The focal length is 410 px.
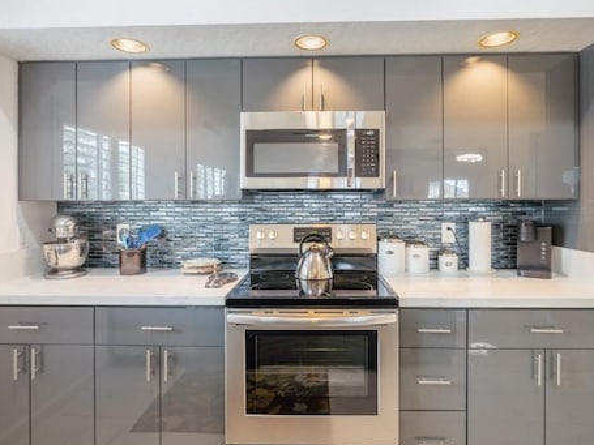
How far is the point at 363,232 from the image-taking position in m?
2.36

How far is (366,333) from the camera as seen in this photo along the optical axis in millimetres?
1772

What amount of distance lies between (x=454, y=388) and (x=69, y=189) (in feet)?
7.22

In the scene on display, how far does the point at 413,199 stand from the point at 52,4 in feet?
6.38

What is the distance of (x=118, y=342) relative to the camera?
6.28 ft

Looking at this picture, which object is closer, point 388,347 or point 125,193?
point 388,347

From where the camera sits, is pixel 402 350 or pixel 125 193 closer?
pixel 402 350

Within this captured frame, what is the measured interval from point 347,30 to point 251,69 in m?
0.60

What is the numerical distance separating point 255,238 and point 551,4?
1.81 metres

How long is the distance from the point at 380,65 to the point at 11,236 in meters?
2.18

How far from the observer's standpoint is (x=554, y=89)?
83.0 inches

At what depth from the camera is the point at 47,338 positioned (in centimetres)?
193

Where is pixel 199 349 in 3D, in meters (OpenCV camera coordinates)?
(-0.44, 0.57, 1.89)

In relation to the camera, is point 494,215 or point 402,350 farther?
point 494,215

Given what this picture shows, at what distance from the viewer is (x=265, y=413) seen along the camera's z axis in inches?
71.1

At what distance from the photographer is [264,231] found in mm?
2392

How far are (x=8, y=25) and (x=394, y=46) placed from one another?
1.79m

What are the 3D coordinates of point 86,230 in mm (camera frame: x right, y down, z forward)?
(-1321, 45, 2654)

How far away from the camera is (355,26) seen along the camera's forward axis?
1804 millimetres

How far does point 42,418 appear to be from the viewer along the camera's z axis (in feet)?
6.39

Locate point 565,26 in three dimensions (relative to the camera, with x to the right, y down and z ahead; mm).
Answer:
(1206, -878, 1779)
